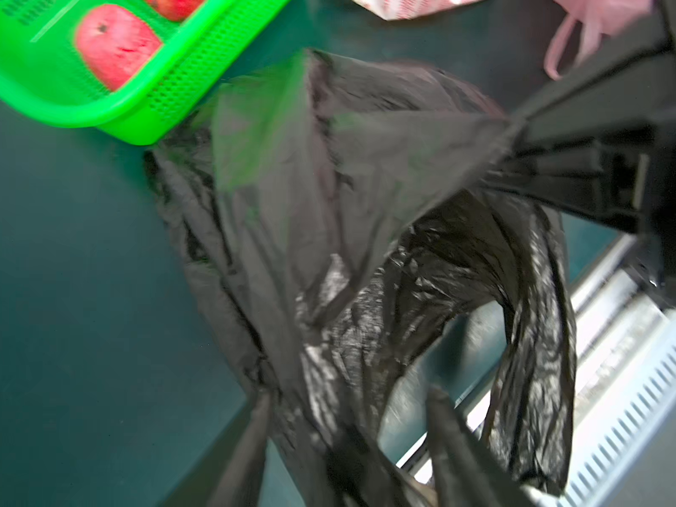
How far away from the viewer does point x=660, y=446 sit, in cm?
The camera is 26.3cm from point x=660, y=446.

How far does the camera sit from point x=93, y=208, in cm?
Maybe 30.4cm.

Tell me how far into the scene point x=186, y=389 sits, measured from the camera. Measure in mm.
Around 272mm.

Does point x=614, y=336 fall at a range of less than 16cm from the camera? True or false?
False

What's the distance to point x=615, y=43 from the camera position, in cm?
I'd say 8.7cm.

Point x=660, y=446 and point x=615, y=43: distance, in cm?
Close to 36.8cm.

